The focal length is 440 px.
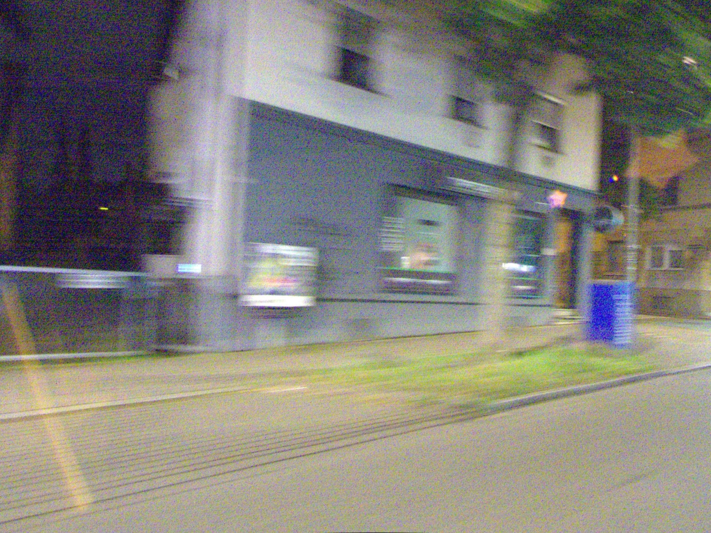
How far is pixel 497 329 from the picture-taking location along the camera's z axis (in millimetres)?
6646

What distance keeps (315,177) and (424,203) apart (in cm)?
305

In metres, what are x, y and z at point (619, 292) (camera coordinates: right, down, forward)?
(4.86, 0.45, 7.82)

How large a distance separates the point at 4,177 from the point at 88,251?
12409mm

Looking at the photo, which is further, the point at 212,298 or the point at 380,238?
the point at 380,238

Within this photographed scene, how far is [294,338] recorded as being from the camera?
26.9 ft

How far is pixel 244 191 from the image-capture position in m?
7.79

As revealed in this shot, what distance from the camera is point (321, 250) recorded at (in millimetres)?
8482

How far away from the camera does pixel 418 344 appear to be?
8.48 metres

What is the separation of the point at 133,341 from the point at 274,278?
3079 mm

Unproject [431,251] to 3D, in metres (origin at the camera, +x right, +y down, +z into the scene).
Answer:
(1.80, -0.34, 10.23)

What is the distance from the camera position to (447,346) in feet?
27.6

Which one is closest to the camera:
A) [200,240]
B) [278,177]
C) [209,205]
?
[278,177]

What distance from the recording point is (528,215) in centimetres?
1164

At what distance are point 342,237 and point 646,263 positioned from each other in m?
20.5

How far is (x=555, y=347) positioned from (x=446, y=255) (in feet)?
11.9

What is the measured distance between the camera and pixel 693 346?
9061 mm

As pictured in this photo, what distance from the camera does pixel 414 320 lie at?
9.56 metres

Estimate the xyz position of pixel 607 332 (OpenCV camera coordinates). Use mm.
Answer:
(4617, 1150, 7790)

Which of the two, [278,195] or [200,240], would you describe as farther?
[200,240]

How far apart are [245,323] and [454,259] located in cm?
509

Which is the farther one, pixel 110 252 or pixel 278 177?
pixel 110 252

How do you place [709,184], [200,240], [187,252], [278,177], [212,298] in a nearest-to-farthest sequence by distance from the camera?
[212,298] → [278,177] → [200,240] → [187,252] → [709,184]
